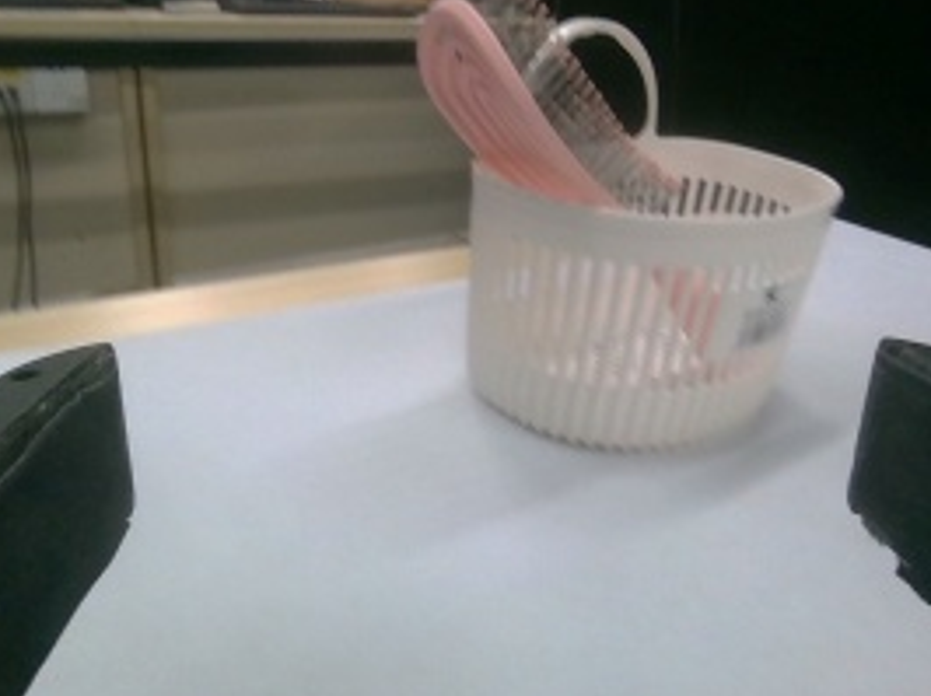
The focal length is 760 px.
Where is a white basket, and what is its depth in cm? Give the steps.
Location: (631, 306)
Endpoints: (470, 288), (799, 298)
Size in pixels = √((799 - 470)² + (298 - 288)²) = 329 px
Actual size ≈ 12.8 cm
Depth = focal length · actual size / size in pixels = 760 · 12.8 / 329 = 29.6 cm
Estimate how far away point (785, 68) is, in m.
1.431
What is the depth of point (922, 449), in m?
0.080
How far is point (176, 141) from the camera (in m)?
1.428
